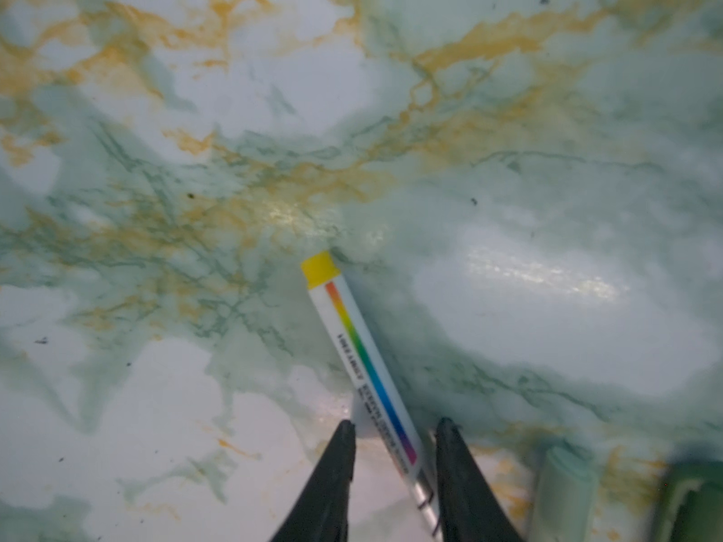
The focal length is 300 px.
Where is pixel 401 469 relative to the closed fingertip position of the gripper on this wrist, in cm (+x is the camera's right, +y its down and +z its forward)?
(0.0, -0.5, -2.4)

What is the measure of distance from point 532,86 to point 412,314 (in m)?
0.066

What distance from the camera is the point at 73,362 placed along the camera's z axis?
124mm

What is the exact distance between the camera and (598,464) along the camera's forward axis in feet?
0.283

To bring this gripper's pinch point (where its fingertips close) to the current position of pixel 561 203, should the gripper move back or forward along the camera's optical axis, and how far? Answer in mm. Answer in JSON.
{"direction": "back", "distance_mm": 19}

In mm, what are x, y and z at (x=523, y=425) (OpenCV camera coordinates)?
(50, 45, 89)

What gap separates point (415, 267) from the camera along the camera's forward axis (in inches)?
3.48

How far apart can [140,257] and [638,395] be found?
160mm

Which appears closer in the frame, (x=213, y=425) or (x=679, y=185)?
(x=679, y=185)

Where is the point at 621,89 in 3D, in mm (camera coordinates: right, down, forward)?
(65, -43, 68)

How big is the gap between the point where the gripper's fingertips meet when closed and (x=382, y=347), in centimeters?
2.6

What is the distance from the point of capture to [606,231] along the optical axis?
75mm

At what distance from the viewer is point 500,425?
0.091 meters

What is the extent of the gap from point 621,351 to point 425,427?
61 mm

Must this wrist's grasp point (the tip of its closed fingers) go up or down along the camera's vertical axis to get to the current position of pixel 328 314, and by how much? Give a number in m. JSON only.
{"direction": "up", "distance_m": 0.036}

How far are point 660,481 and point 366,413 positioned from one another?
9.1 cm

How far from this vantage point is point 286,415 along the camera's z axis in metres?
0.108

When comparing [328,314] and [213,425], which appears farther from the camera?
[213,425]

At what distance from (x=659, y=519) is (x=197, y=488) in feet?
0.509

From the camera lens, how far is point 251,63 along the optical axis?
0.291ft

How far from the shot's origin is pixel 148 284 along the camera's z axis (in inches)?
4.34

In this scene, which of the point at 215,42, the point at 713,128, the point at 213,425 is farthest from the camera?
the point at 213,425

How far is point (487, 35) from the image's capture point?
0.073m

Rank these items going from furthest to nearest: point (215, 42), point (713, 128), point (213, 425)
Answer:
point (213, 425)
point (215, 42)
point (713, 128)

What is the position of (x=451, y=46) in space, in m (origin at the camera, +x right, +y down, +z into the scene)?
(0.024, -0.055, 0.076)

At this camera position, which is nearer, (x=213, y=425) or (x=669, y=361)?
(x=669, y=361)

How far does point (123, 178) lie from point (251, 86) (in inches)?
2.02
